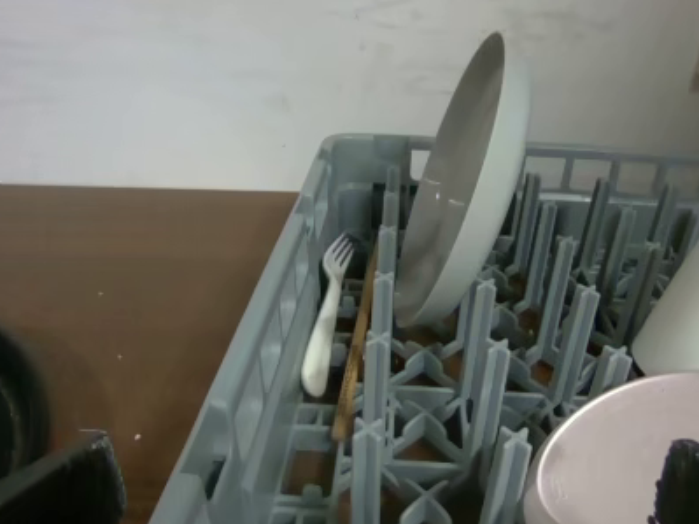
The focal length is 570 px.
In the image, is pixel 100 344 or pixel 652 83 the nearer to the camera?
pixel 100 344

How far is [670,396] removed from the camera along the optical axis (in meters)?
0.20

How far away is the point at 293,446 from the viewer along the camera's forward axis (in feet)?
0.98

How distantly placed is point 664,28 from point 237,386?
0.54 m

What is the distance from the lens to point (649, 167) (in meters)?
0.48

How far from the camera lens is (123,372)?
37.5 cm

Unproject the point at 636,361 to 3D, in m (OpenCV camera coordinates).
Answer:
(0.159, 0.055, 0.303)

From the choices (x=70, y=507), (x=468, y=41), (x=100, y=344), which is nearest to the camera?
(x=70, y=507)

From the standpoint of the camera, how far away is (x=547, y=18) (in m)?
0.53

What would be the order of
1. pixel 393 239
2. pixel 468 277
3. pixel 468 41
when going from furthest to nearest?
pixel 468 41, pixel 393 239, pixel 468 277

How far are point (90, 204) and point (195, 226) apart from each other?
12.8 cm

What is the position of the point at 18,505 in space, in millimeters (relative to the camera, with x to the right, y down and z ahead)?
(-41, 30, 73)

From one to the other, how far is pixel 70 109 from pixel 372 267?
37.1 centimetres

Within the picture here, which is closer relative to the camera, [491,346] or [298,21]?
[491,346]

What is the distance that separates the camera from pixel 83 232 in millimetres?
544

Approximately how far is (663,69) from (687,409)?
1.516ft

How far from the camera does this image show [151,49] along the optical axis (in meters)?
0.56

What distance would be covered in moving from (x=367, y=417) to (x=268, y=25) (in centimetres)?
42.4

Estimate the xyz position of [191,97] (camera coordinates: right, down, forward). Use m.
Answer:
(-0.158, -0.167, 0.586)

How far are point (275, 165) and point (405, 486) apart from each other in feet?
1.38

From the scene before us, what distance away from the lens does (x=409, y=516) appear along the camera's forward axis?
0.819 feet

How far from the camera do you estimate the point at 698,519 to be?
8.1 centimetres

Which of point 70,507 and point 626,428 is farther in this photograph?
point 626,428
